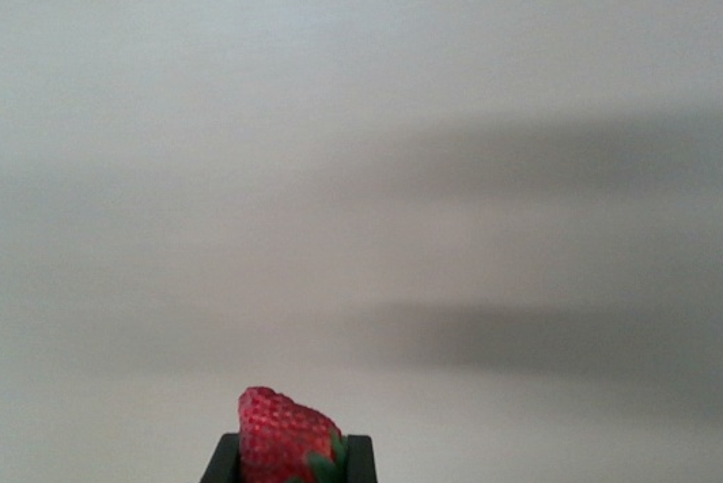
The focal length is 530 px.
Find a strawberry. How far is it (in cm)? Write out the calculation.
Location: (292, 448)
Edge pixels: (241, 458), (345, 458)
Span in the image = 345 - 241 = 104 px
Actual span ≈ 2.9 cm
Depth = focal length * actual span / span in the image = 530 * 2.9 / 104 = 14.8 cm
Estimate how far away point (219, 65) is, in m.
0.24
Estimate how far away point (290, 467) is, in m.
0.14
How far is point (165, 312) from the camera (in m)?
0.29
